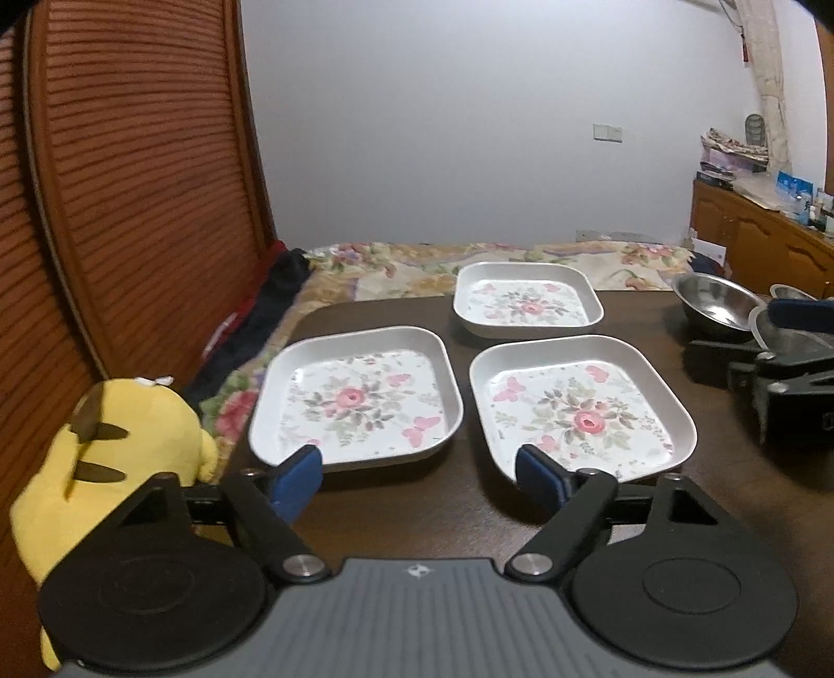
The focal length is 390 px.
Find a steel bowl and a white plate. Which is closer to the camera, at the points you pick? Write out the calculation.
Steel bowl: at (716, 304), depth ≈ 35.5 cm
White plate: at (375, 396), depth ≈ 30.5 cm
Compare the depths: 30.5 < 35.5
Closer to the camera: white plate
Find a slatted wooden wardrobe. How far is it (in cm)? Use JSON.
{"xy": [137, 222], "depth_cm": 55.6}
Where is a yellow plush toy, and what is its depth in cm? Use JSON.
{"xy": [131, 429], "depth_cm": 40.4}
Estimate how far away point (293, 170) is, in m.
1.811
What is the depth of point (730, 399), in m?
0.258
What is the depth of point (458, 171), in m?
1.794
